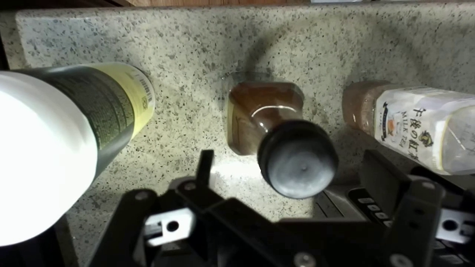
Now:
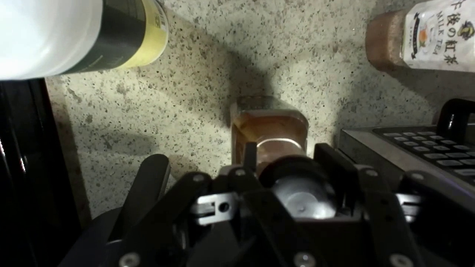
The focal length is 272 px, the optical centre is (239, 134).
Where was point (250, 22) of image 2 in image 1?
hidden
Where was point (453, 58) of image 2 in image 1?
[416, 156]
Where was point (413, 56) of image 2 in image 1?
[383, 139]
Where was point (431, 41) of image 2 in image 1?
[397, 133]
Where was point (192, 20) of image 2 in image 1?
[178, 88]
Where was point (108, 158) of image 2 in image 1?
[96, 217]
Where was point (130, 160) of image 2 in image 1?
hidden
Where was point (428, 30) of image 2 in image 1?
[395, 122]
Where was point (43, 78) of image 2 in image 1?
hidden
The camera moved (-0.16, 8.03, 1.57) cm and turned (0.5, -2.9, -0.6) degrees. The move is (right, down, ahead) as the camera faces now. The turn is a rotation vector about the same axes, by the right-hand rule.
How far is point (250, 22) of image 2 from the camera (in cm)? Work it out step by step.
Match in image 1: hidden, so can't triangulate
Depth by eye ≈ 32.2 cm
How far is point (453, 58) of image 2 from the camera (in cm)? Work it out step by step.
Match in image 1: (416, 156)
Lens distortion: small
With the camera's turn undone = (416, 156) rotated by (-0.5, 2.9, 0.6) degrees = (436, 161)
Parallax in y = 161 - 58 = 103 px
Pixels from centre = 161 - 134 = 27 px
Depth = (focal length · move down - pixels from centre · move ahead) / parallax = (272 · 8.03 - 27 · 1.57) / 103 = (2184.16 - 42.39) / 103 = 2141.77 / 103 = 20.8 cm
